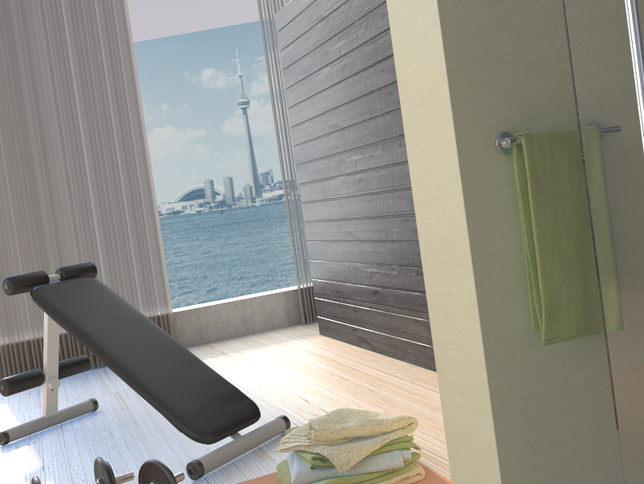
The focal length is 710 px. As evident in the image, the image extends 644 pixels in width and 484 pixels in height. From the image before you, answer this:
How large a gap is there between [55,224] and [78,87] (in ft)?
2.97

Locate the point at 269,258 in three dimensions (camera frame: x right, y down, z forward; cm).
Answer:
(-257, 78, 3468)

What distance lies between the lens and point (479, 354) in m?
1.44

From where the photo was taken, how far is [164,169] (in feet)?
115

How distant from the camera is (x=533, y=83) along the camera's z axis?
1.48 metres

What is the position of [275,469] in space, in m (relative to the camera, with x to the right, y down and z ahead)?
(-0.16, 0.78, 2.45)

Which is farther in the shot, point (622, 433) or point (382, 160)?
point (382, 160)

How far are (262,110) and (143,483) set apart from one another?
108ft

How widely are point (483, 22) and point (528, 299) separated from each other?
0.58m

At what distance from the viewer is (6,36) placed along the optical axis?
14.7 feet

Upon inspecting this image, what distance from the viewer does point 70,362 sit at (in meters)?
3.44

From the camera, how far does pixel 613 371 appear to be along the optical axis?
3.76ft

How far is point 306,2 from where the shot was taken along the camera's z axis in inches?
163

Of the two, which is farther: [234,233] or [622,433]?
[234,233]

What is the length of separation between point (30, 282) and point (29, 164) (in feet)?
5.47

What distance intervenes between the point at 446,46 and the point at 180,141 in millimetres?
34453

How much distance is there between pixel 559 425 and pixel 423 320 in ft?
6.37

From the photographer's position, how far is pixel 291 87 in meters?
4.57

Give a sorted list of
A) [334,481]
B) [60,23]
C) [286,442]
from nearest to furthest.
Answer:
[334,481]
[286,442]
[60,23]

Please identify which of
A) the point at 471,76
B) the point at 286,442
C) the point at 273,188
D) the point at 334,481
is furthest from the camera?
the point at 273,188

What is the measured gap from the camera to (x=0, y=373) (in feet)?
14.7

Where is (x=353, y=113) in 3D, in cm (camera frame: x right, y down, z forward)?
(17, -69, 380)
